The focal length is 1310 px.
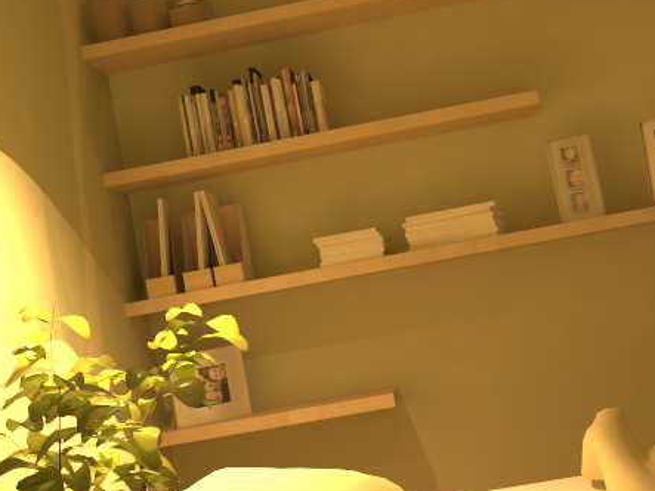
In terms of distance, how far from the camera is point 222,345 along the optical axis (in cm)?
423

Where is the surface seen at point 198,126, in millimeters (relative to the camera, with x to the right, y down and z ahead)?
(-398, -368, 4038)

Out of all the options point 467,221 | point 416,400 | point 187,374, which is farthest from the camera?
point 416,400

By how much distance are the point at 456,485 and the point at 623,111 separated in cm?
129

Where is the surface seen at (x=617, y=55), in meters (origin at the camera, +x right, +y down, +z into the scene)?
(0.91, -0.60, 4.14)

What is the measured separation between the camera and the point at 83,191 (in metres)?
3.72

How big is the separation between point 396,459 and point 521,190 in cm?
94

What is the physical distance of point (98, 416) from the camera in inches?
57.0

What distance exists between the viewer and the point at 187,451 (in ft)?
13.9

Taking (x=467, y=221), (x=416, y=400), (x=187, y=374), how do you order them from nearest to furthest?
(x=187, y=374), (x=467, y=221), (x=416, y=400)

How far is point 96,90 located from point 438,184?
44.1 inches

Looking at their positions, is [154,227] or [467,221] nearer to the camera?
[467,221]

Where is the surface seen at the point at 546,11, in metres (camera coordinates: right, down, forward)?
(0.70, -0.75, 4.17)

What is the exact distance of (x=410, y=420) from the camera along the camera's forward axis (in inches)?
164

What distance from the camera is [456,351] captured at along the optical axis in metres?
4.16

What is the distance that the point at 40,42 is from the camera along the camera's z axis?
3.55 meters

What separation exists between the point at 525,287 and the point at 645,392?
1.60ft

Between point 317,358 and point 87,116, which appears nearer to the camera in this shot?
point 87,116

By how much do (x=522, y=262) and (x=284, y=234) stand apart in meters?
0.76

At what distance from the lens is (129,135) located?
14.0 feet

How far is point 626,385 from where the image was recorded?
13.5 feet

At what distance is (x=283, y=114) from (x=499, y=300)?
900mm

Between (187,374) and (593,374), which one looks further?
(593,374)
